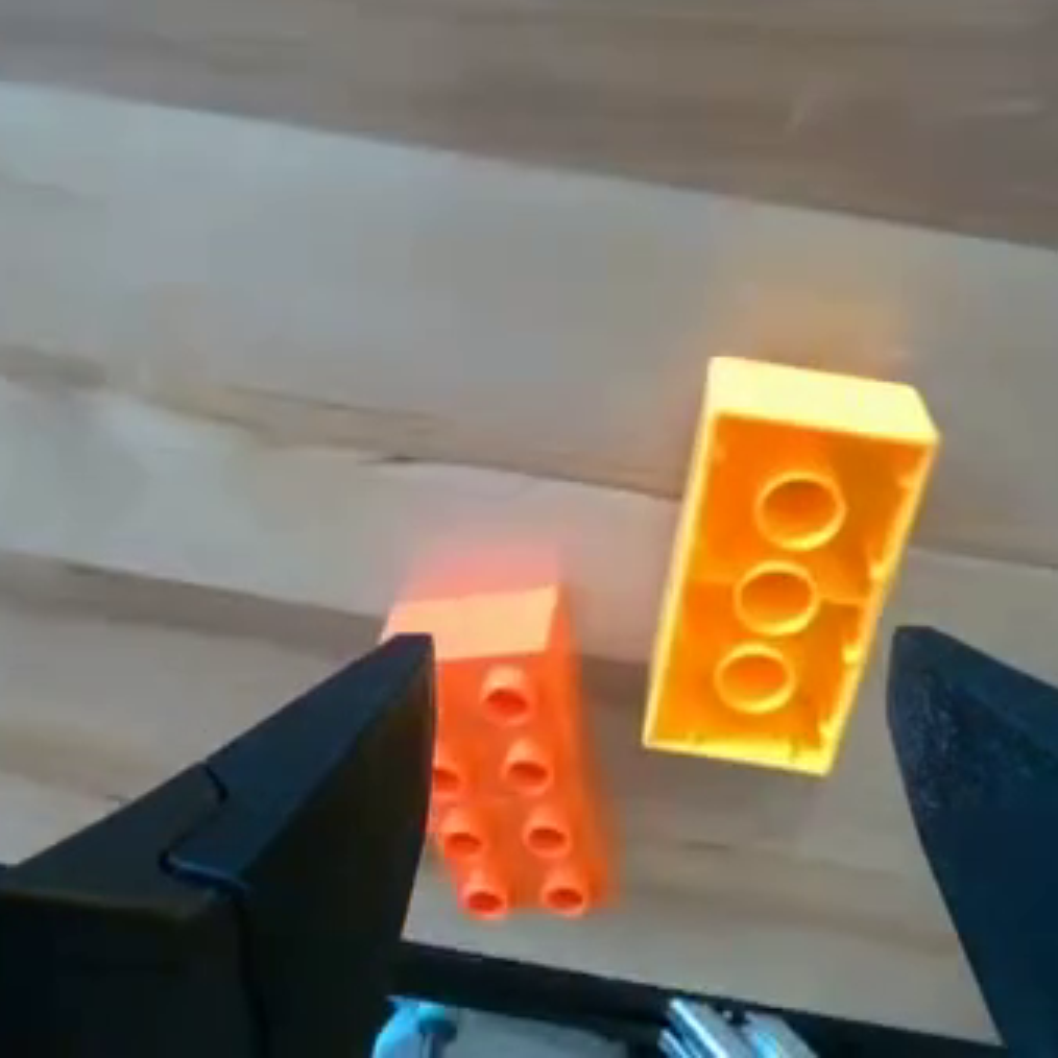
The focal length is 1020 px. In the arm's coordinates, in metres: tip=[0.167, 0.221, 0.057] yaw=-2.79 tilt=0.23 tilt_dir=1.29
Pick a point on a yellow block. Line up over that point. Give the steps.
Yellow block: pixel (784, 568)
Spot straight below the gripper: (693, 461)
Gap right in the picture ≈ 0.015 m
Gap up in the picture ≈ -0.015 m
Picture right, in the arm's axes = (cos(yaw), sin(yaw)) = (cos(-2.79), sin(-2.79)) = (-0.939, -0.344)
Picture up, in the arm's axes = (-sin(yaw), cos(yaw)) = (0.344, -0.939)
Move = gap right × picture right + gap up × picture up = 0.015 × (-0.939, -0.344) + (-0.015) × (0.344, -0.939) = (-0.019, 0.009) m
Target = tip + move = (0.167, 0.221) + (-0.019, 0.009) = (0.148, 0.230) m
Distance to move = √((-0.019)² + 0.009²) = 0.021 m
Lined up to begin with (within 0.02 m)? 0.021 ≥ 0.02, so no
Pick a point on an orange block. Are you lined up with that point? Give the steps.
Orange block: pixel (489, 752)
Spot straight below the gripper: (693, 461)
Gap right in the picture ≈ -0.032 m
Gap up in the picture ≈ -0.060 m
Picture right, in the arm's axes = (cos(yaw), sin(yaw)) = (cos(-2.79), sin(-2.79)) = (-0.939, -0.344)
Picture up, in the arm's axes = (-sin(yaw), cos(yaw)) = (0.344, -0.939)
Move = gap right × picture right + gap up × picture up = -0.032 × (-0.939, -0.344) + (-0.060) × (0.344, -0.939) = (0.009, 0.067) m
Target = tip + move = (0.167, 0.221) + (0.009, 0.067) = (0.176, 0.288) m
Distance to move = √(0.009² + 0.067²) = 0.068 m
Lined up (within 0.02 m)? 0.068 ≥ 0.02, so no
